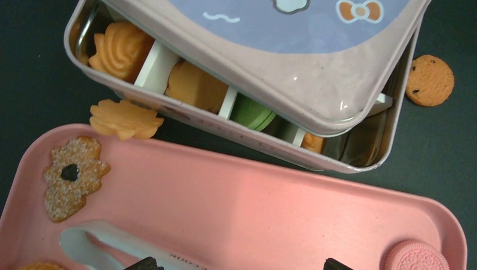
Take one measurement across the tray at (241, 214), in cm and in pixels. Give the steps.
Real size ≈ 27.7 cm
Edges: (9, 196), (424, 197)
Size in pixels = √((424 − 9)² + (197 − 196)²) = 415 px
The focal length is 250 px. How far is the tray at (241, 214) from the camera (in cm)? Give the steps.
Depth = focal length × real size / size in pixels = 250 × 27.7 / 415 = 16.7 cm
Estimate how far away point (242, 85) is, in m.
0.116
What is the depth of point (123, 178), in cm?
16.6
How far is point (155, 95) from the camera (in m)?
0.124
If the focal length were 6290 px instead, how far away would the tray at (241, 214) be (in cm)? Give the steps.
Depth = focal length × real size / size in pixels = 6290 × 27.7 / 415 = 419.8 cm
